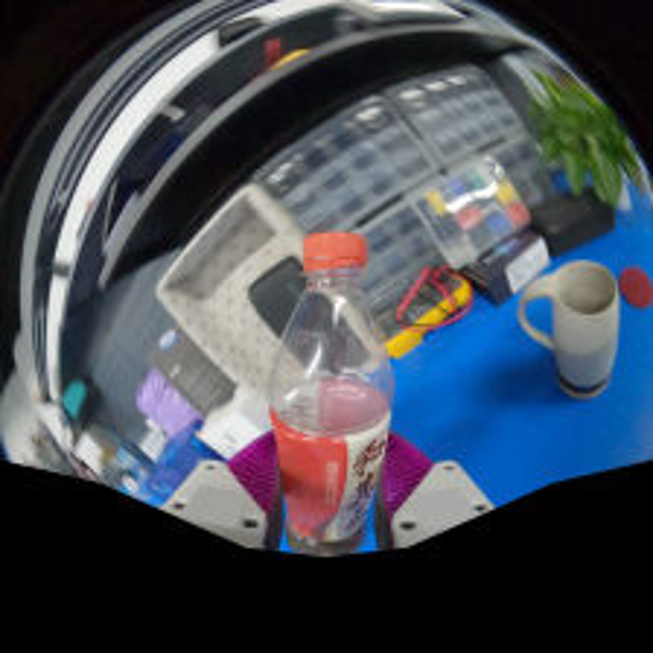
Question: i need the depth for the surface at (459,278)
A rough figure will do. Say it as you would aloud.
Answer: three hundred seventy millimetres

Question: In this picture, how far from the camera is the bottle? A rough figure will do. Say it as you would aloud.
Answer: eighty-nine millimetres

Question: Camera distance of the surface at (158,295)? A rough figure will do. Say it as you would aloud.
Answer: three hundred seventy-five millimetres

